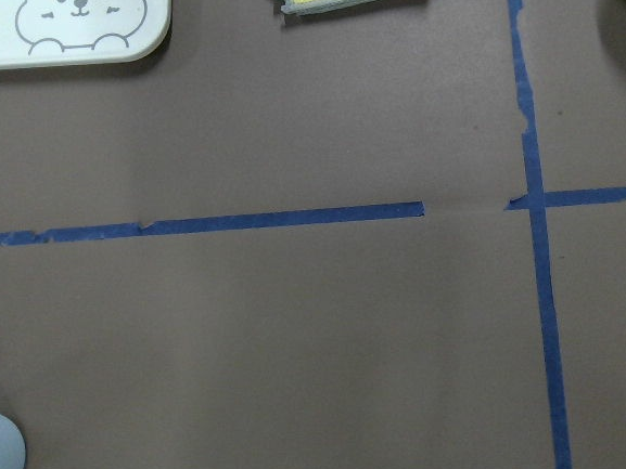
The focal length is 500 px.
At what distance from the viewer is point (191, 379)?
0.34 meters

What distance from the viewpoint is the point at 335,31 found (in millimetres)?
350

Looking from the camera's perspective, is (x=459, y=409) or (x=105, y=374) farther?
(x=105, y=374)

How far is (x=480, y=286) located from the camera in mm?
320

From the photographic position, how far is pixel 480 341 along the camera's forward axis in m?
0.32

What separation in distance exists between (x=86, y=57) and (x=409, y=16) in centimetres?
23.1

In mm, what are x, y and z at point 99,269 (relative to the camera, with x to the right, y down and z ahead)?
(-148, 24, 352)

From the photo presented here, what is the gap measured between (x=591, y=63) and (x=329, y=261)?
0.22m

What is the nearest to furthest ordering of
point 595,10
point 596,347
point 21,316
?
1. point 596,347
2. point 595,10
3. point 21,316

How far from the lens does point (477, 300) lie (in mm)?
319

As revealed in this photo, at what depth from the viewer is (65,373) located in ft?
1.14

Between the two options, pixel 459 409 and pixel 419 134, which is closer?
pixel 459 409

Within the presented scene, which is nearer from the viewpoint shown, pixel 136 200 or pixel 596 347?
pixel 596 347

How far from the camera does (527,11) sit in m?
0.34

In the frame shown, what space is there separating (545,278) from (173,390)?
0.830ft

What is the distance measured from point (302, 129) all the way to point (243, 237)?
3.34 inches

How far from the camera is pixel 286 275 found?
33.6 cm

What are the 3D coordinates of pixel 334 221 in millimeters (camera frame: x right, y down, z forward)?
(15, -9, 336)

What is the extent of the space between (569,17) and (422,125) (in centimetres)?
12.2

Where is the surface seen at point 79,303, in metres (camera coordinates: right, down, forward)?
(-0.161, 0.048, 0.351)

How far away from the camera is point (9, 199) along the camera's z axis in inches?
14.39

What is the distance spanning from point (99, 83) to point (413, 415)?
318 millimetres

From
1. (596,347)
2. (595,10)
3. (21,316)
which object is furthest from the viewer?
(21,316)
